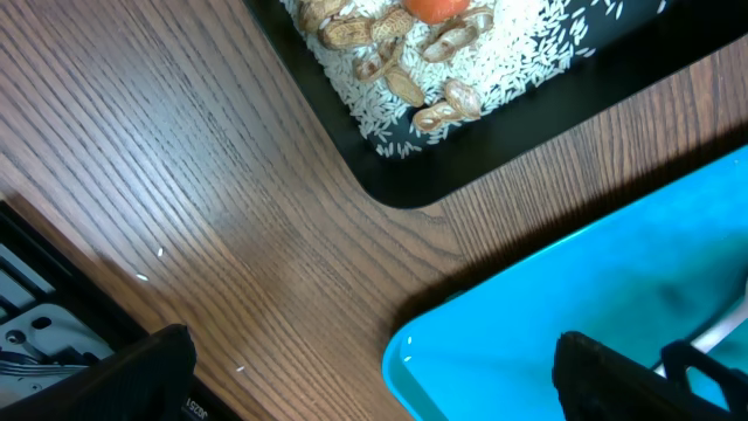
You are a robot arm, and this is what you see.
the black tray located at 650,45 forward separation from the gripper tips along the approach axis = 117 mm
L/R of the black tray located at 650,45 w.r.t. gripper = Right
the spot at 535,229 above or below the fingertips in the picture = Above
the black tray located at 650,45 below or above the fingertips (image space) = Above
